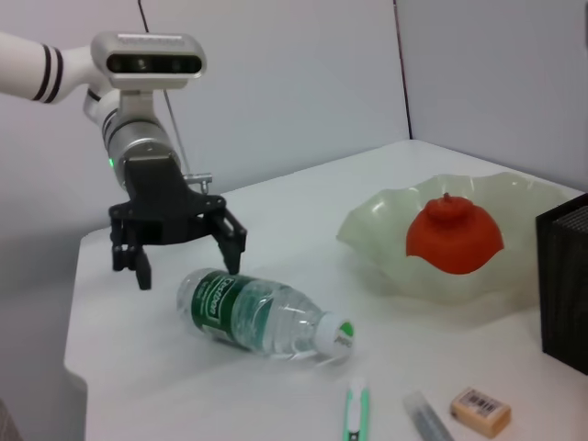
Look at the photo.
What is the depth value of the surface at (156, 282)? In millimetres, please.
It's about 668 millimetres away.
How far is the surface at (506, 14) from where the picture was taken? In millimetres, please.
I'd say 702 millimetres.
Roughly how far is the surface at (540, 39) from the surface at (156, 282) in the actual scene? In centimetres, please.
About 53.8 centimetres, straight-line.
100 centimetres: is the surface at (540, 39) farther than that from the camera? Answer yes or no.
No.
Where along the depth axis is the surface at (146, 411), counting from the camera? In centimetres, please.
About 44.5 centimetres from the camera.
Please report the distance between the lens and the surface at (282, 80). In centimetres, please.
Maybe 93.5 centimetres.
